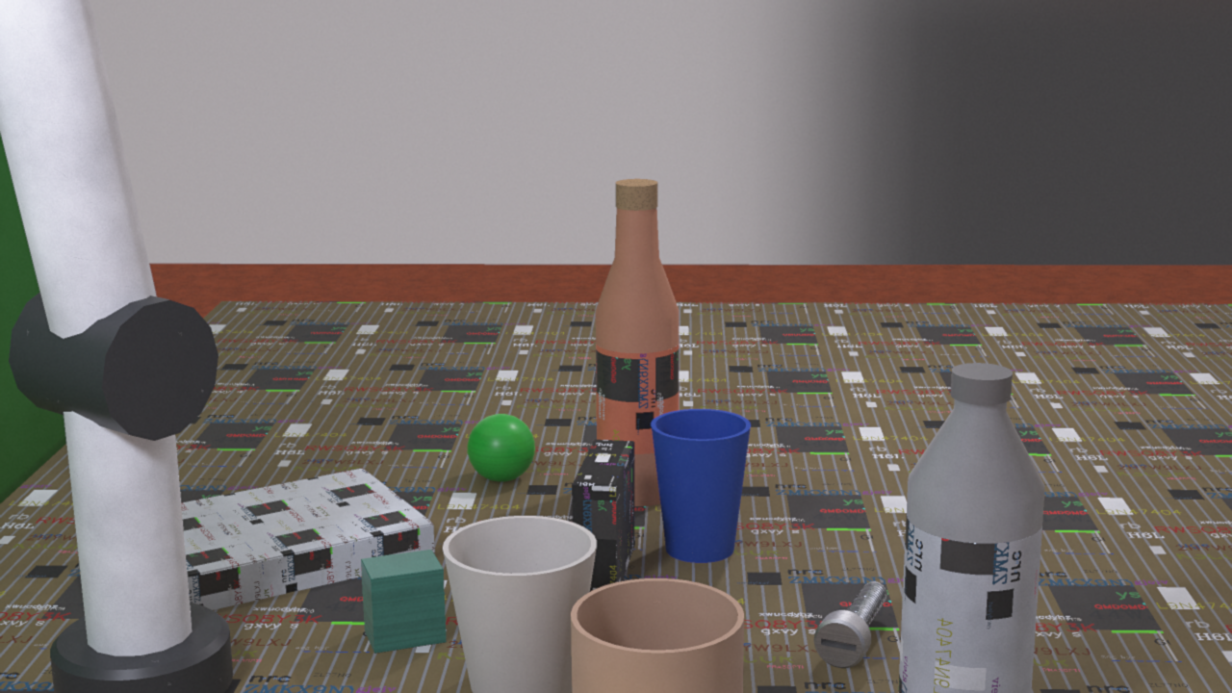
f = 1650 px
Q: please estimate depth for the book at (295, 536)
(in inches) Leave out the unit.
A: 42.2
Q: Depth of the cup at (700, 480) from the viewer? (in inches) Leave out the unit.
A: 42.0
Q: Depth check: which is nearer the camera, the box at (607, 506) or point (968, 646)?
A: point (968, 646)
Q: The book at (295, 536) is how far from the mug at (657, 628)? (in inches) Leave out the unit.
A: 12.1
